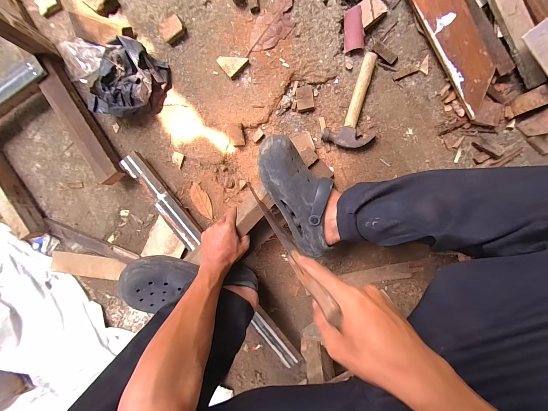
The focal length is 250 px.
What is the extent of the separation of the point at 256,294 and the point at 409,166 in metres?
0.479

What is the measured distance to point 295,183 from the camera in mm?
469

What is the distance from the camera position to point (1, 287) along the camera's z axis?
0.746 m

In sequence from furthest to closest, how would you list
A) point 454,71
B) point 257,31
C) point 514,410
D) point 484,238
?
point 257,31 > point 454,71 > point 484,238 > point 514,410

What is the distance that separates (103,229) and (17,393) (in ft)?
1.795

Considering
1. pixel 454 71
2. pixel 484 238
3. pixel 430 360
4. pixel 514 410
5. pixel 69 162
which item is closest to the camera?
pixel 430 360

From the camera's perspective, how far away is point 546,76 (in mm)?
500

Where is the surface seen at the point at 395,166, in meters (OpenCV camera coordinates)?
(0.304, -0.096, 0.625)

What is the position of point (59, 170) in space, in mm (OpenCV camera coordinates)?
(-611, -100, 713)

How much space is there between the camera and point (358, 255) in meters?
0.657

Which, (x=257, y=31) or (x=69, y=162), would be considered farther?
(x=69, y=162)

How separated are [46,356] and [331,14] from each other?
1.218 metres

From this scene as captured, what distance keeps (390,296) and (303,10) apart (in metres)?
0.754

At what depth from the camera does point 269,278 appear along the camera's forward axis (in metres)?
0.712

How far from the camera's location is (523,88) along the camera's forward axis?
0.561 m

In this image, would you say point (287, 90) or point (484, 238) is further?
point (287, 90)

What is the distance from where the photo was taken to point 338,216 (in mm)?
476

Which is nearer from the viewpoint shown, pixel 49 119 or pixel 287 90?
pixel 287 90

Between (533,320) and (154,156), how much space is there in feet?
2.553

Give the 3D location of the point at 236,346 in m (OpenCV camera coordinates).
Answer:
(-0.065, 0.247, 0.437)

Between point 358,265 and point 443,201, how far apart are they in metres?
0.325

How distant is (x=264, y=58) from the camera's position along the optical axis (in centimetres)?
62.3

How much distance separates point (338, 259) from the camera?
0.662m
